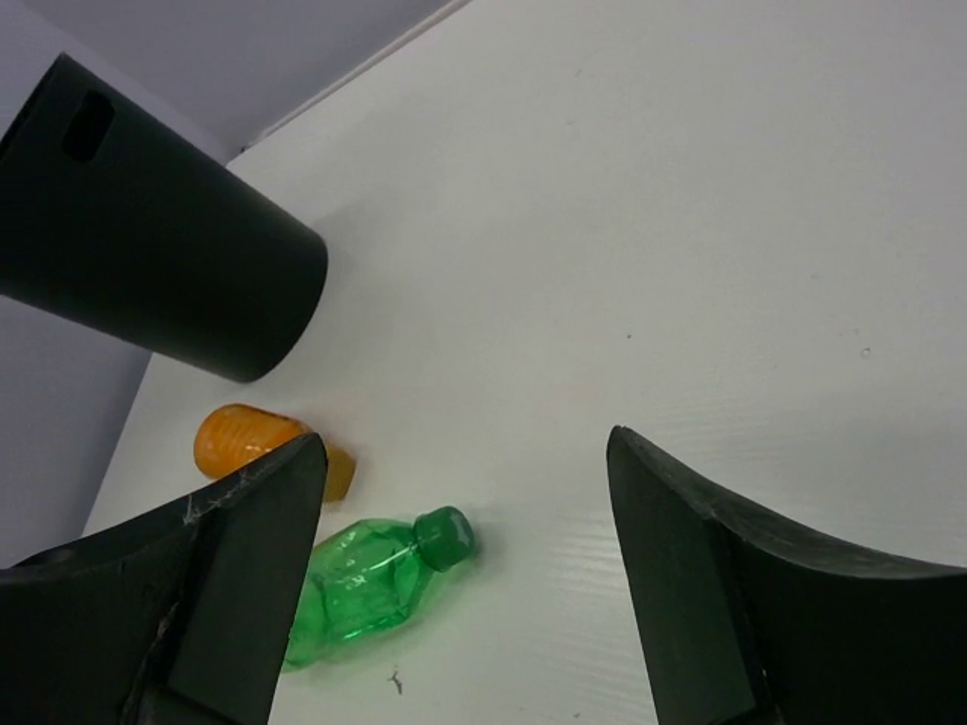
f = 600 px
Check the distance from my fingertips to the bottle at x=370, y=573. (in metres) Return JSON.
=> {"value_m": 0.204}
